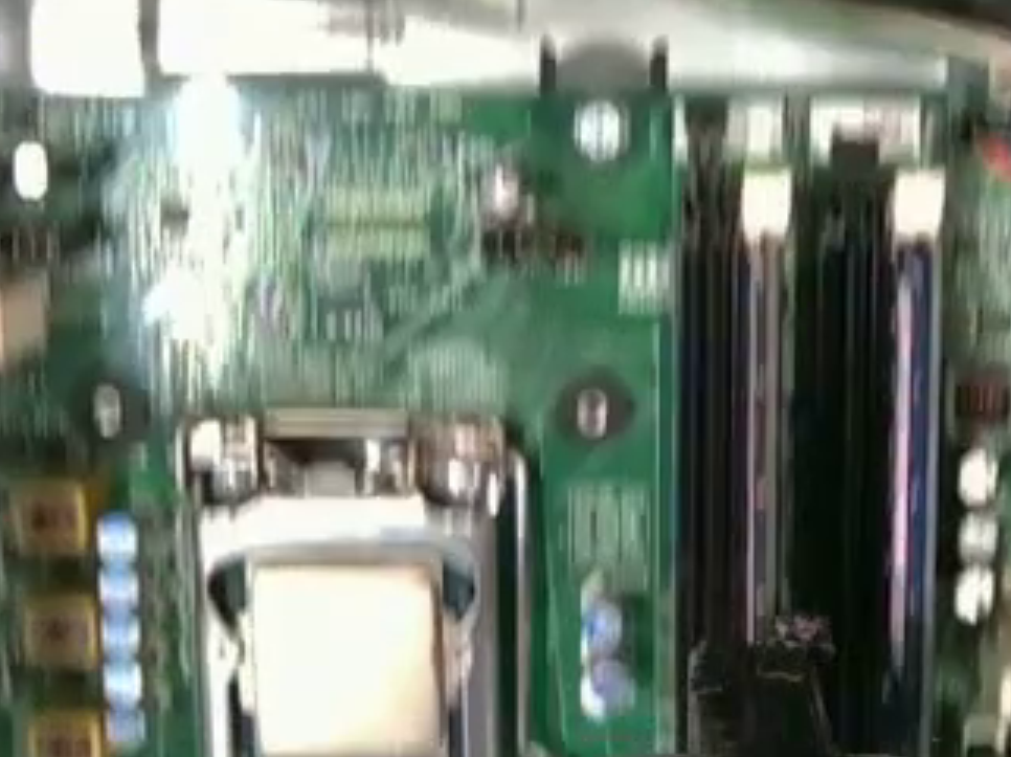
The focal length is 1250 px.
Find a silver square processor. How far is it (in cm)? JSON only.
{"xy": [343, 636], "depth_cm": 19.0}
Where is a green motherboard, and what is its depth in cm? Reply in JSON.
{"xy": [189, 463], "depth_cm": 19.0}
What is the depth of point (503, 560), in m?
0.192
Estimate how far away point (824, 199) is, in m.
0.184
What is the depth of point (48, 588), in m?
0.192
